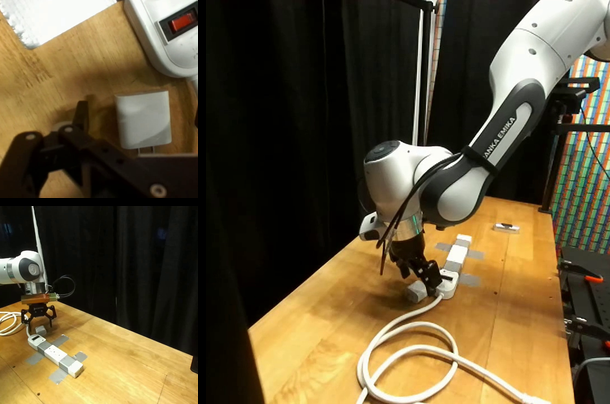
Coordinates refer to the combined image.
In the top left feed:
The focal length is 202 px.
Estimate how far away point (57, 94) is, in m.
0.172
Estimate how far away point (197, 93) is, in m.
0.170
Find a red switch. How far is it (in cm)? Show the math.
Location: (183, 22)
Edge pixels: (170, 28), (195, 14)
Size in pixels = sqrt((195 - 170)^2 + (28 - 14)^2) = 29 px
True size: about 2.0 cm
Depth = focal length * true size / size in pixels = 202 * 2.0 / 29 = 13.9 cm
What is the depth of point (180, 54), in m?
0.148
